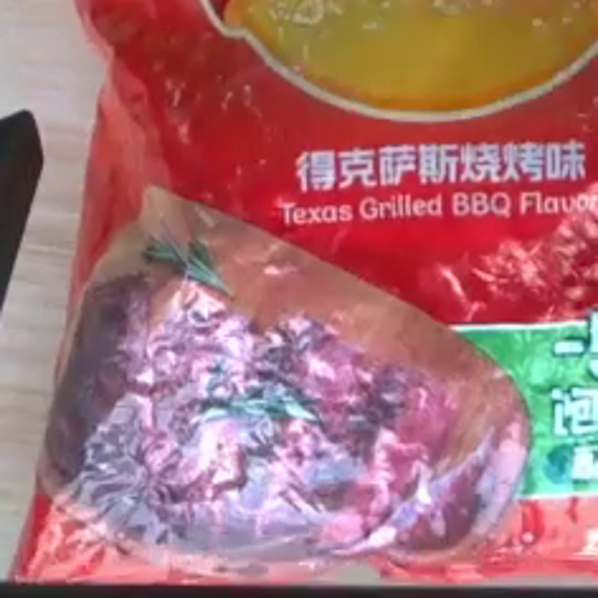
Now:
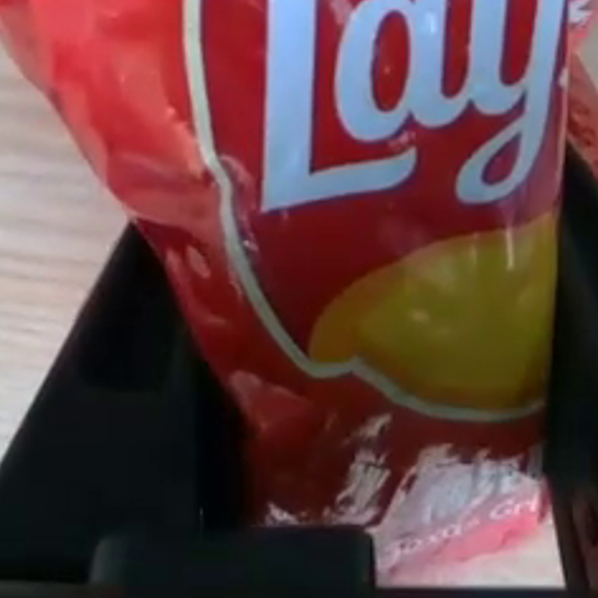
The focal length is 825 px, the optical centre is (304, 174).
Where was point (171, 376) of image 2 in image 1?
on the gripper
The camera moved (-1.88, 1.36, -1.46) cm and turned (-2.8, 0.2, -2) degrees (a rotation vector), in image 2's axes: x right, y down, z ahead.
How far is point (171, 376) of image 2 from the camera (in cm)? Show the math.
Same point in image 1: it moves with the camera, so can't triangulate
Depth by eye ≈ 8.1 cm
